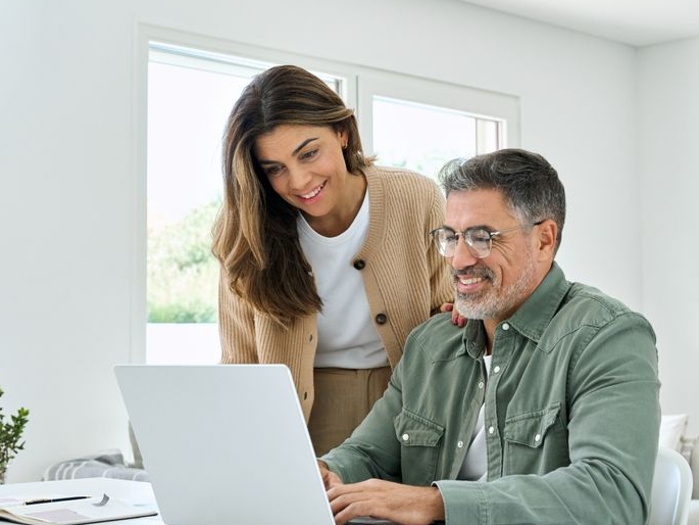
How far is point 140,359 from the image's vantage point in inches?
173

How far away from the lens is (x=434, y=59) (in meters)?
5.59

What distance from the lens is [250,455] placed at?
57.1 inches

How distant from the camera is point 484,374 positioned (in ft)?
6.36

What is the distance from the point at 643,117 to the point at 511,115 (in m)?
1.13

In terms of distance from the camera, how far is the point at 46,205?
4.13 m

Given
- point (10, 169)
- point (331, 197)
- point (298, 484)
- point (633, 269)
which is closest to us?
point (298, 484)

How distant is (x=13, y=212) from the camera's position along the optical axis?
4.04 m

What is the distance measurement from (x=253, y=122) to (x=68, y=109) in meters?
2.20

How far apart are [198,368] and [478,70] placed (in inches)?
179

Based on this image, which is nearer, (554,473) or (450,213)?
(554,473)

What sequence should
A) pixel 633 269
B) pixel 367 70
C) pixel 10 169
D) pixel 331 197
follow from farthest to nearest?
pixel 633 269 > pixel 367 70 > pixel 10 169 > pixel 331 197

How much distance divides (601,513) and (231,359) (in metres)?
1.06

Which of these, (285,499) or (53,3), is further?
(53,3)

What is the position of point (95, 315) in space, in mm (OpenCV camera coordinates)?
(-916, 190, 4251)

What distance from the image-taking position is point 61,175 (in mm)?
4182

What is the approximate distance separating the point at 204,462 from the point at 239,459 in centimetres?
7

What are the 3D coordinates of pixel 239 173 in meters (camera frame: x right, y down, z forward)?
(-0.21, -0.17, 2.23)

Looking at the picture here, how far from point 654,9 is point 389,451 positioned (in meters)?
4.49

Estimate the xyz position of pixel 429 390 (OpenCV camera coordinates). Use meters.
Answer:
(0.13, 0.21, 1.99)

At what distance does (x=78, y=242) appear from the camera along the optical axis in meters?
4.21

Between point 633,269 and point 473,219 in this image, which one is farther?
point 633,269

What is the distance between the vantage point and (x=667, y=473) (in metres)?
1.70
